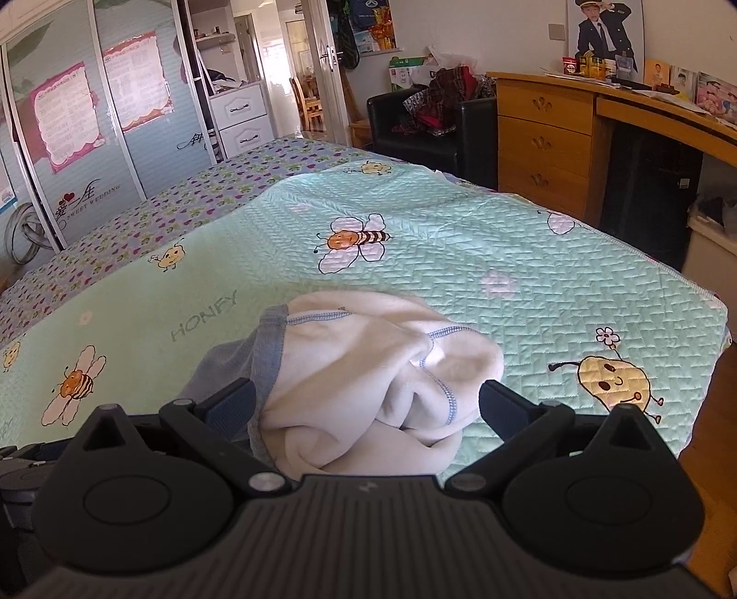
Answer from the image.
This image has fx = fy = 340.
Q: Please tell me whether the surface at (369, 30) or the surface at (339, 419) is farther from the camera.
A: surface at (369, 30)
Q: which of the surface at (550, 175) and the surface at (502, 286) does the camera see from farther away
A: surface at (550, 175)
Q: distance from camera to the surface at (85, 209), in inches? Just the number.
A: 62.0
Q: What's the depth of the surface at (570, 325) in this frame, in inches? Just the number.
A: 13.6
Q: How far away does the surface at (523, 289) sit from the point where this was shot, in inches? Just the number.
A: 16.0
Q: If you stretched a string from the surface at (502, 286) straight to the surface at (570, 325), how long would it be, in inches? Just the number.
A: 4.1
